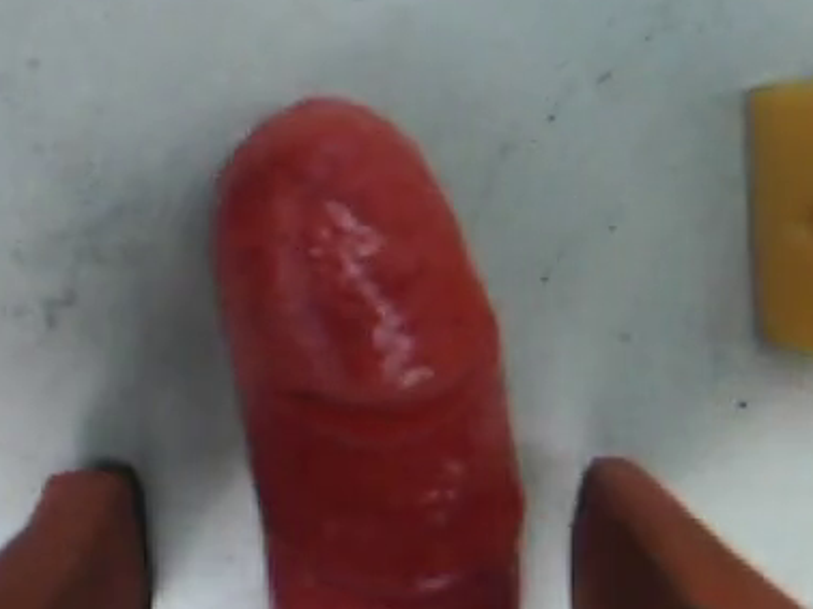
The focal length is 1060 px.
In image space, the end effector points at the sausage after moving up.
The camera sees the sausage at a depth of 10.1 centimeters.
